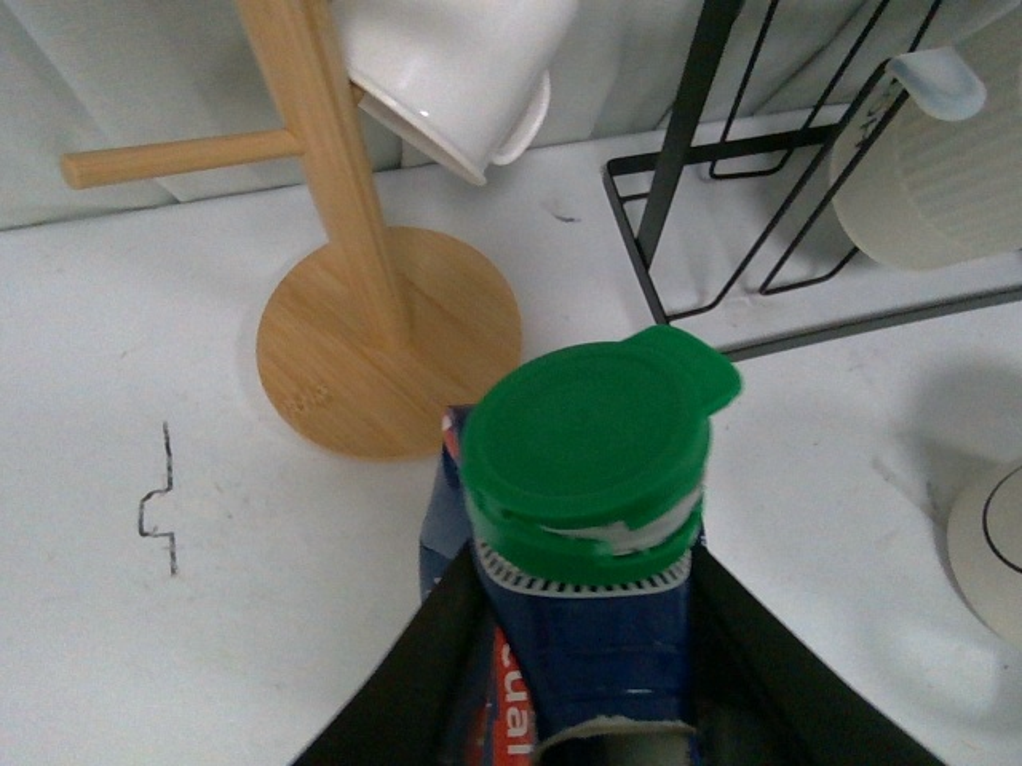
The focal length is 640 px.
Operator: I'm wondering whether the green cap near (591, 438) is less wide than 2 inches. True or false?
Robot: true
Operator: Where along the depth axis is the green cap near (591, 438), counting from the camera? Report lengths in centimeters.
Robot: 7.1 centimeters
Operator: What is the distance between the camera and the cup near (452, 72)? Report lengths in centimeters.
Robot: 18.4 centimeters
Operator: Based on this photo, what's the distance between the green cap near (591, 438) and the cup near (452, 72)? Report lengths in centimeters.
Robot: 15.2 centimeters
